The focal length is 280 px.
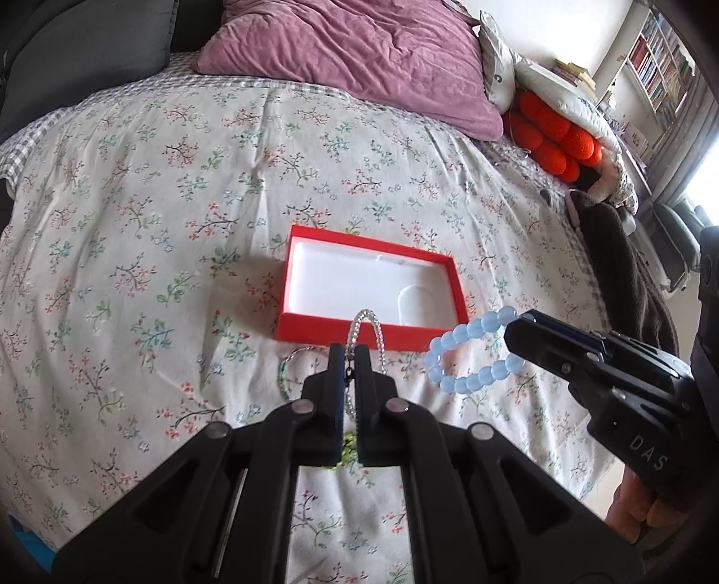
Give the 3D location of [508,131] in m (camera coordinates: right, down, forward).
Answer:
(0.555, -0.521, 0.729)

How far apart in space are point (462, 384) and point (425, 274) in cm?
15.5

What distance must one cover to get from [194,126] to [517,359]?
0.455 meters

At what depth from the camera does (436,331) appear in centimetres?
23.5

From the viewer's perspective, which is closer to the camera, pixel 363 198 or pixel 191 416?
pixel 191 416

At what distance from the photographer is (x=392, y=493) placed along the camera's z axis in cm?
19.3

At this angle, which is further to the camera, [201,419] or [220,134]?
[220,134]

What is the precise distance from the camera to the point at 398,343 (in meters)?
0.257

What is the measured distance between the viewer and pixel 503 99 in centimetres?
62.1

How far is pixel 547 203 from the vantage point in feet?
1.585

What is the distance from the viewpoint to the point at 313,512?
16.8cm

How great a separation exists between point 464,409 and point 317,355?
6.64 inches

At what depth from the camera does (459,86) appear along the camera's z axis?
0.552 meters

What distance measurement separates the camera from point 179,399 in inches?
7.20

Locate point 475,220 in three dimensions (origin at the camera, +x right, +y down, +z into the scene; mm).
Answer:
(214, -105, 422)

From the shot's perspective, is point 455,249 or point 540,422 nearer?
point 540,422

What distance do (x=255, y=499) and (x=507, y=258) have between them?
47.1cm

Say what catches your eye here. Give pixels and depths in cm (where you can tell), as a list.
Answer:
- clear crystal bead bracelet (366, 317)
- floral bedspread (135, 224): 24.2 cm
- purple pillow (359, 58): 46.9 cm
- pale blue bead bracelet (463, 336)
- teal-and-clear bracelet (286, 372)
- open red box (314, 325): 21.6 cm
